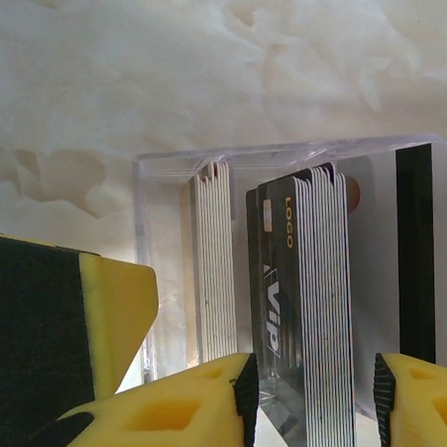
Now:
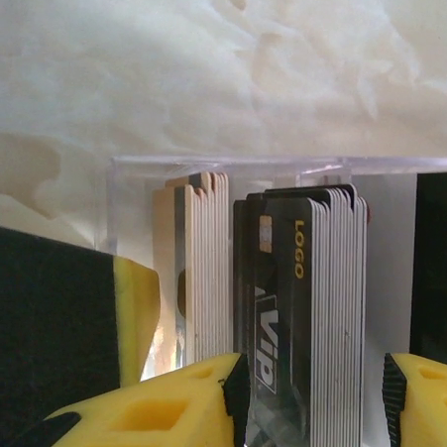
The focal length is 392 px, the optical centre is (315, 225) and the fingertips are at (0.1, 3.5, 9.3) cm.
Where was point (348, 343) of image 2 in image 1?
[335, 304]
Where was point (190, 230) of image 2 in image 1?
[198, 215]
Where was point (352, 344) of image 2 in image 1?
[339, 304]
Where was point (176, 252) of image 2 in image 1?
[193, 238]
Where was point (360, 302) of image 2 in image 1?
[344, 268]
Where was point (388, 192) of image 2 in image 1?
[372, 171]
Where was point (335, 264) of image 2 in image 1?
[319, 233]
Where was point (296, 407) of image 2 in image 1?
[295, 369]
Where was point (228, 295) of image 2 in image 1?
[234, 270]
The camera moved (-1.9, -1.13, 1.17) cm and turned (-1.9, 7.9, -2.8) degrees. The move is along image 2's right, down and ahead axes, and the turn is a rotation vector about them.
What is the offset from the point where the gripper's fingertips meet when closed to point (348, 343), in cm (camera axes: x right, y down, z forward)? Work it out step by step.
Match in image 1: (335, 304)
Lens distortion: small
Corrected for the turn = (335, 304) rotated by (1.9, -7.9, 2.8) degrees = (277, 290)
Parallax in x = 277 − 348 = -71 px
Pixels from centre = 277 − 315 = -38 px
Depth = (focal length × move right − pixels from centre × move ahead) / parallax = (392 × (-1.9) − (-38) × 1.17) / (-71) = (-744.8 − (-44.46)) / (-71) = -700.34 / (-71) = 9.9 cm
Right of the camera = (x − centre x) × depth / focal length = (348 − 315) × 9.9 / 392 = 0.8 cm
Down from the camera = (y − centre y) × depth / focal length = (343 − 225) × 9.9 / 392 = 3.0 cm
Offset = (right, down, depth) − fingertips = (0.8, 3.0, 9.9) − (0.1, 3.5, 9.3) = (0.7, -0.5, 0.6) cm
Between the fingers? maybe
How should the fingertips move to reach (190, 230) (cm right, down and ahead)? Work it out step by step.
Match in image 1: (198, 215)
Lens distortion: small
Corrected for the turn = (198, 215) rotated by (1.9, -7.9, 2.8) degrees = (137, 194)
Parallax in x = 137 − 190 = -53 px
Pixels from centre = 137 − 315 = -178 px
Depth = (focal length × move right − pixels from centre × move ahead) / parallax = (392 × (-1.9) − (-178) × 1.17) / (-53) = (-744.8 − (-208.26)) / (-53) = -536.54 / (-53) = 10.1 cm
Right of the camera = (x − centre x) × depth / focal length = (190 − 315) × 10.1 / 392 = -3.2 cm
Down from the camera = (y − centre y) × depth / focal length = (230 − 225) × 10.1 / 392 = 0.1 cm
Offset = (right, down, depth) − fingertips = (-3.2, 0.1, 10.1) − (0.1, 3.5, 9.3) = (-3.3, -3.4, 0.8) cm
Between the fingers? no
